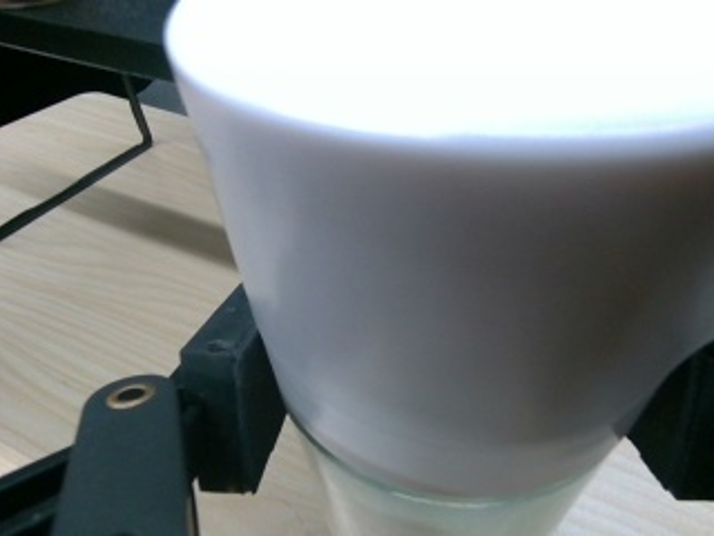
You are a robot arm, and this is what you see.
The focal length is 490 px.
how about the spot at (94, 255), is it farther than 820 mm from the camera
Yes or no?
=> no
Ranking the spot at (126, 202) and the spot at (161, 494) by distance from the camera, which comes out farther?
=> The spot at (126, 202).
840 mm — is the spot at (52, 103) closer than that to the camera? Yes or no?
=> yes
